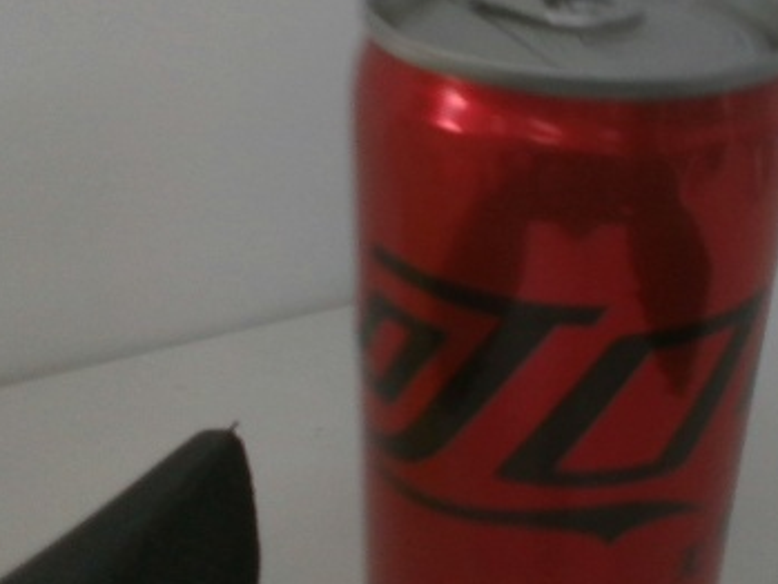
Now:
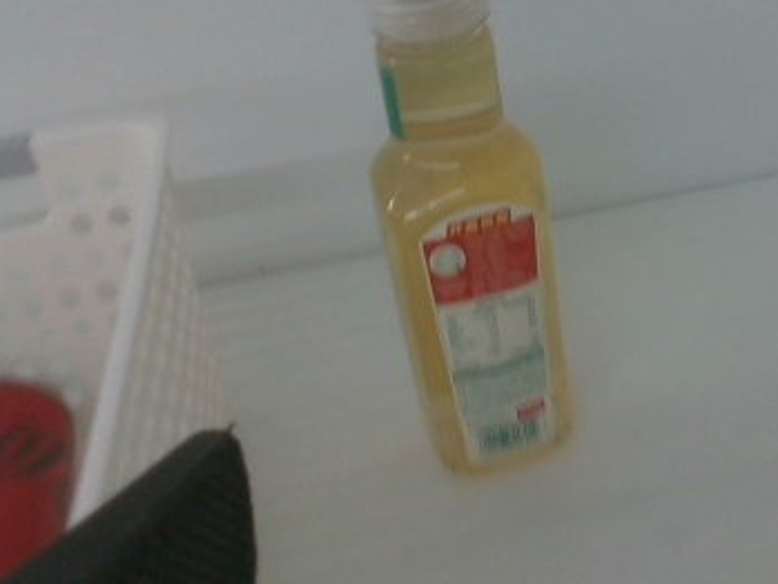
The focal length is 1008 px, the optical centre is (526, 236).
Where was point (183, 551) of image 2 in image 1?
on the gripper
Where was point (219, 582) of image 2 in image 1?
on the gripper
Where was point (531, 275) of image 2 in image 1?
out of view
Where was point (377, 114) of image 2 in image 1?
out of view
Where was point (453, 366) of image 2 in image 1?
out of view
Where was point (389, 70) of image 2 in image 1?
out of view
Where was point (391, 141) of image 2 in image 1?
out of view
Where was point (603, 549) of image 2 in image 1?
out of view
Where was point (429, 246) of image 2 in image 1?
out of view
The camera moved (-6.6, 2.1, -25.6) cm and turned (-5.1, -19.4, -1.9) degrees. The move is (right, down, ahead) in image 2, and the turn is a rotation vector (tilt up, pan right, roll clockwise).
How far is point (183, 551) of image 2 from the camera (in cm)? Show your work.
In image 1: it moves with the camera, so can't triangulate
Depth ≈ 9.8 cm
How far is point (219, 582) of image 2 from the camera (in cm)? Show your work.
In image 1: it moves with the camera, so can't triangulate
Depth ≈ 10.6 cm
